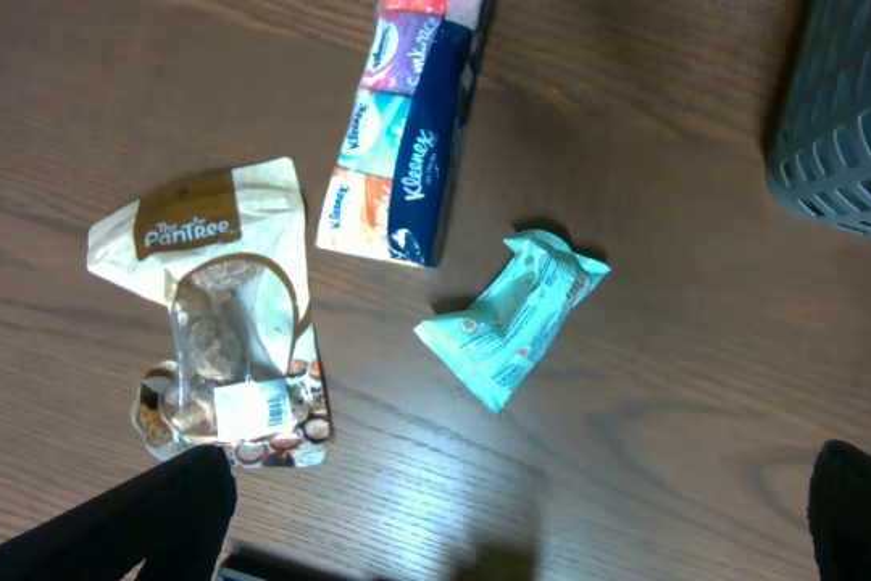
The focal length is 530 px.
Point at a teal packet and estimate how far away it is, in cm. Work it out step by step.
Location: (492, 339)
Edges: (454, 372), (573, 253)
Size in the image = √((573 − 454)² + (372 − 253)²) = 168 px
Actual size ≈ 11.4 cm
Distance = focal length × actual size ÷ size in the image = 530 × 11.4 ÷ 168 = 36.0 cm
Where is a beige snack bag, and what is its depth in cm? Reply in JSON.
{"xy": [197, 247], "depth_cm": 35.4}
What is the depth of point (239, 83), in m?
0.398
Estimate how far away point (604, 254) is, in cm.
38.4
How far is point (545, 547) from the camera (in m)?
0.383
